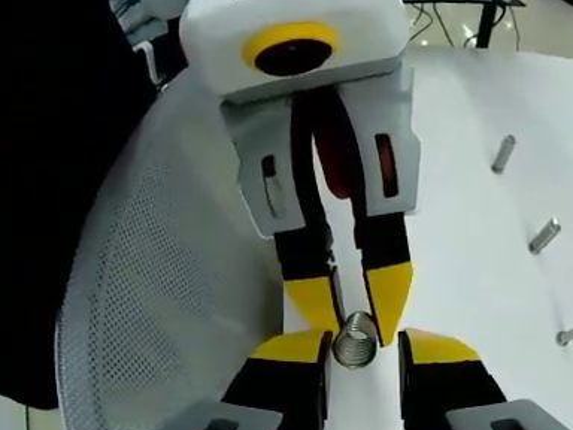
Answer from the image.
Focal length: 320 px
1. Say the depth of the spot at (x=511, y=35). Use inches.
72.8 inches
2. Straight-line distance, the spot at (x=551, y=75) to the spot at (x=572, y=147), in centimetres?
22.1 centimetres
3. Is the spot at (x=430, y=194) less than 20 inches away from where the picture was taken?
Yes
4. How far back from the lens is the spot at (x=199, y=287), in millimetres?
306 millimetres
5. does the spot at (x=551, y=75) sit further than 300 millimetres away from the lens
Yes
